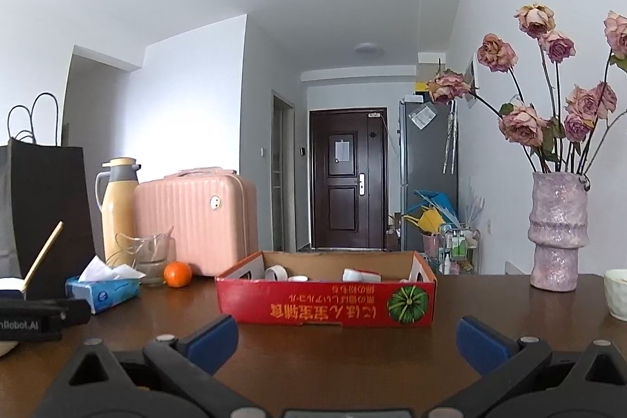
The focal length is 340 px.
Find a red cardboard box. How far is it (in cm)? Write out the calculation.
Pixel: (248, 296)
Endpoints: (216, 289), (435, 289)
Apparent span = 435 - 216 = 219 px
Physical span: about 32.1 cm
Distance = focal length * physical span / apparent span = 340 * 32.1 / 219 = 49.8 cm
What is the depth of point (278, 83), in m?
3.67
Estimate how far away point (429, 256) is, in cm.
279.7
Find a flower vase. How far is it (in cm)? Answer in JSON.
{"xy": [559, 215], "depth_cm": 56.0}
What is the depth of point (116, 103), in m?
3.00
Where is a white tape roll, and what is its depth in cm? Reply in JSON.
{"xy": [280, 270], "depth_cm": 65.7}
